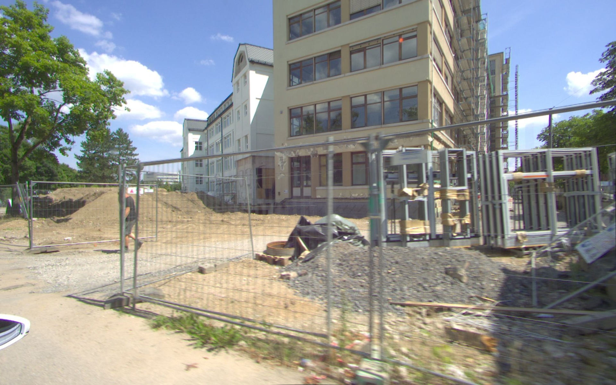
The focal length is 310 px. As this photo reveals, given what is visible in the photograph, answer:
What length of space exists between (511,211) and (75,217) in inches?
851

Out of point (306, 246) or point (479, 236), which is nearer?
point (306, 246)

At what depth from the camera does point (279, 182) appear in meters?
28.2

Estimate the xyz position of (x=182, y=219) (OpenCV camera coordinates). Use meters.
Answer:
(-7.65, 1.24, 19.10)

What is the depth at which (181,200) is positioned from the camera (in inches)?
1052

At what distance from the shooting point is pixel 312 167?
86.3 ft

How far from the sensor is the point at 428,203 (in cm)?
737

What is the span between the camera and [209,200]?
29410 millimetres

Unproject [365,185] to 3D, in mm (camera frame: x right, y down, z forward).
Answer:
(4349, -949, 24079)

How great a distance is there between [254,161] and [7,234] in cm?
2802

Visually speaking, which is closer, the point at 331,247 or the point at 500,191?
the point at 331,247

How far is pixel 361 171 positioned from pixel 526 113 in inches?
994

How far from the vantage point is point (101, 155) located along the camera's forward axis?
7086 centimetres

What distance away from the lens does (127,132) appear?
74.0 m

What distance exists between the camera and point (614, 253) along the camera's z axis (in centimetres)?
491

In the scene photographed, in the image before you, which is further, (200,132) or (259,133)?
(200,132)

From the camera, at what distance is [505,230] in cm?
751

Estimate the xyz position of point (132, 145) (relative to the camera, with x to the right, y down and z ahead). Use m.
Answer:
(-41.30, -11.96, 74.13)

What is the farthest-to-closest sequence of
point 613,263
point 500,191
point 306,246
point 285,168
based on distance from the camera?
point 285,168
point 500,191
point 306,246
point 613,263

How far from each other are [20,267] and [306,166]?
21.1 m

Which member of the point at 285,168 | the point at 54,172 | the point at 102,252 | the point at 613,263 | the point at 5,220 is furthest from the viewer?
the point at 54,172

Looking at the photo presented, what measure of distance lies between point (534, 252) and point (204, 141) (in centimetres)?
8009

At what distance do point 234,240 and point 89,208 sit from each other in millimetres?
13326
